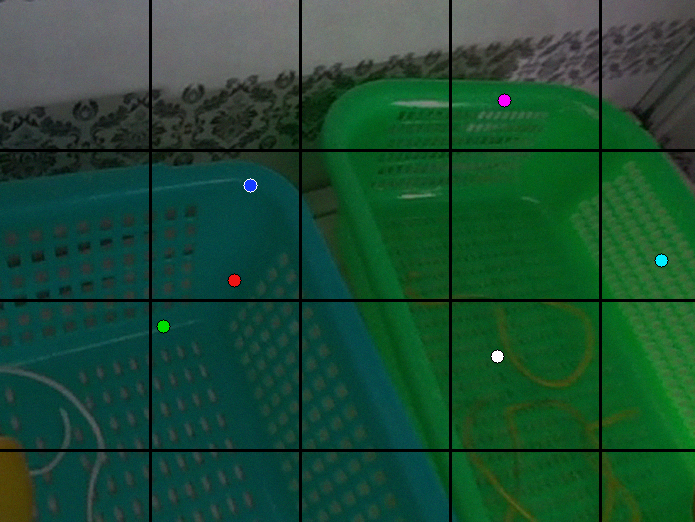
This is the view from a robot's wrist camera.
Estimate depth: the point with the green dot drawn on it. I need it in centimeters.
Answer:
Estimated at 38.6 cm.
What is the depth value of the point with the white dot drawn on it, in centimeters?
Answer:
Approximately 45.2 cm.
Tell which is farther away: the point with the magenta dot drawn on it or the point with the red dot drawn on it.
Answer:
The point with the magenta dot drawn on it is deeper.
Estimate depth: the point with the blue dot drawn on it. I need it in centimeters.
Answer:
Estimated at 34.0 cm.
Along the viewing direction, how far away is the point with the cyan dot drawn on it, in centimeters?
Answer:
The camera is 47.1 cm from the point with the cyan dot drawn on it.
